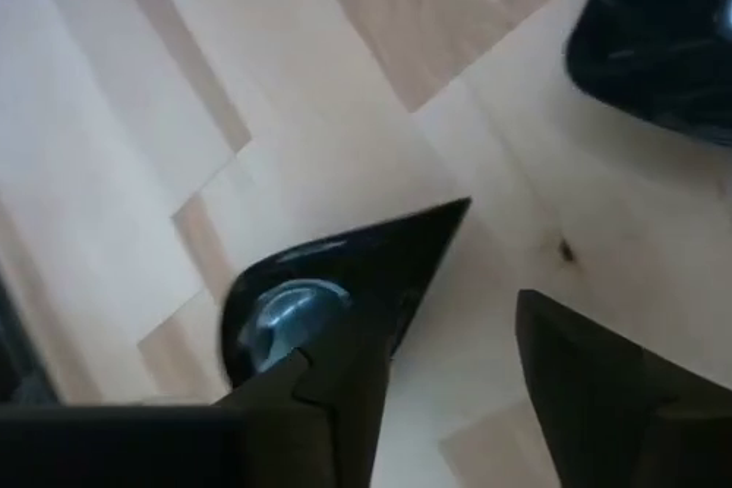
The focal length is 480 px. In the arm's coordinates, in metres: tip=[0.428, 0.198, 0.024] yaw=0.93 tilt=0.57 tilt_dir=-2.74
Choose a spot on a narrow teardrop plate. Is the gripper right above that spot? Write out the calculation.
Narrow teardrop plate: pixel (306, 292)
Spot straight below the gripper: (478, 297)
Offset right in the image ≈ -0.041 m
Offset up in the image ≈ 0.001 m
Image right, in the arm's axes = (cos(yaw), sin(yaw)) = (cos(0.93), sin(0.93)) = (0.598, 0.802)
Image up, in the arm's axes = (-sin(yaw), cos(yaw)) = (-0.802, 0.598)
Move = offset right × image right + offset up × image up = -0.041 × (0.598, 0.802) + 0.001 × (-0.802, 0.598) = (-0.025, -0.032) m
Goal = tip + move = (0.428, 0.198) + (-0.025, -0.032) = (0.403, 0.166) m
Distance to move = √((-0.025)² + (-0.032)²) = 0.041 m
Lined up (within 0.02 m)? 0.041 ≥ 0.02, so no
